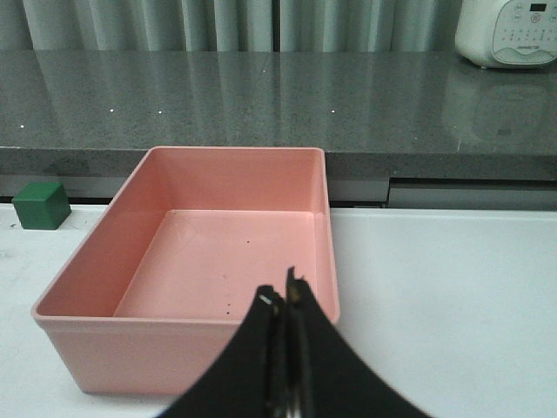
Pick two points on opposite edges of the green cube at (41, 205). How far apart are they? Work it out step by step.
Actual span ~ 6.7 cm
Endpoints: (41, 182), (41, 229)
Span in the image = 229 - 182 = 47 px
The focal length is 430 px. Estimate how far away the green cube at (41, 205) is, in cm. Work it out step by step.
Distance from the camera = focal length * actual span / span in the image = 430 * 6.7 / 47 = 61.3 cm
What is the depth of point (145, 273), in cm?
51.8
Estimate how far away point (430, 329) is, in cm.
44.3
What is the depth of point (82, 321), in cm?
32.7
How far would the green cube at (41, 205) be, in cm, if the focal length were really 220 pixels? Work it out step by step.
Distance from the camera = focal length * actual span / span in the image = 220 * 6.7 / 47 = 31.4 cm
